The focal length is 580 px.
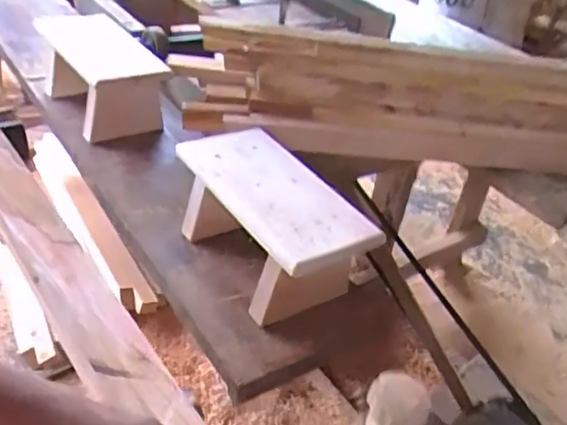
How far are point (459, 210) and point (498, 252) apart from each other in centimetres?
34.4

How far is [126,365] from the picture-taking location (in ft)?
1.56

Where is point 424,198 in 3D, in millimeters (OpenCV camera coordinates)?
(569, -56, 2357)

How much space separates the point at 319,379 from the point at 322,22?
0.94 m

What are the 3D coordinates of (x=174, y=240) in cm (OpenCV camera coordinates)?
(-18.9, 4.8, 100.6)

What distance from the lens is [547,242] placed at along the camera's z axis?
2253 mm

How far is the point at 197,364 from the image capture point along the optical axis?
1.51 metres

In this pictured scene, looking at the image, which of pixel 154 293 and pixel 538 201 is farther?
pixel 154 293

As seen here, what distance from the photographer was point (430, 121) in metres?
1.12

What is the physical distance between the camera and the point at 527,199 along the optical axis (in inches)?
45.51

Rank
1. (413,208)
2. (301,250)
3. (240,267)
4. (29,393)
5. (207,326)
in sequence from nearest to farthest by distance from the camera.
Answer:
(29,393)
(301,250)
(207,326)
(240,267)
(413,208)

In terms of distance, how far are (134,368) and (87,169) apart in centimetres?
65.4

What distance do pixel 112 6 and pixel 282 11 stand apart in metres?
0.57

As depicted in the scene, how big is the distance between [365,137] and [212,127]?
29.2cm

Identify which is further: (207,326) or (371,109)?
(371,109)

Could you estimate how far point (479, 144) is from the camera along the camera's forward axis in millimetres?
1160

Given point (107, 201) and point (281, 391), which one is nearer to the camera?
point (107, 201)

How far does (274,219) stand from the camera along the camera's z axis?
0.81 metres

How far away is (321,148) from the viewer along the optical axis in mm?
1126

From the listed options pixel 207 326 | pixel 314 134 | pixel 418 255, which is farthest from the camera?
pixel 418 255

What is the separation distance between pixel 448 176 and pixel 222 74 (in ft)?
5.09

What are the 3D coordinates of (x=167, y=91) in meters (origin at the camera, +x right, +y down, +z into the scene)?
(-0.250, -0.262, 1.254)

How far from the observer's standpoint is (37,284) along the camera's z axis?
0.54 m
